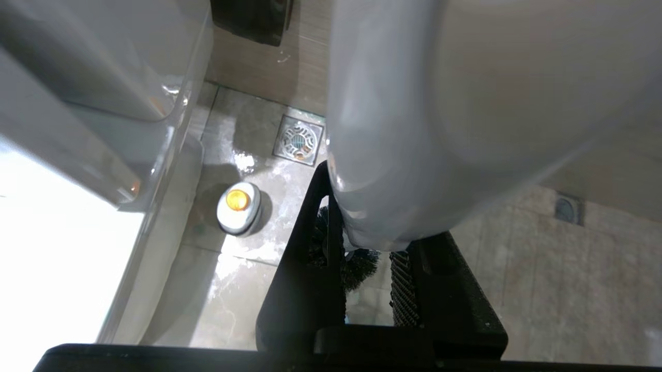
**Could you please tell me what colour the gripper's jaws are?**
Black

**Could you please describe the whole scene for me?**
The view looks down on a wet-looking tiled floor with drain covers set into it. A black gripper is at the bottom, with a large, smooth, pale object between its jaws. A small round object with a yellow-orange top stands on the floor beside a glossy white fixture on the left.

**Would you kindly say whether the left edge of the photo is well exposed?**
No, part of the left edge is overexposed and looks pure white.

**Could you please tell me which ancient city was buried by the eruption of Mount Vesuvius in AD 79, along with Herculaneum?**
Pompeii

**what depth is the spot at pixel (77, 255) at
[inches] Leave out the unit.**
11.2

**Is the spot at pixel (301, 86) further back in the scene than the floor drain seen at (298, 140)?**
no

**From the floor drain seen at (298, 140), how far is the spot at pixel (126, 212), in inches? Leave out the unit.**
20.0

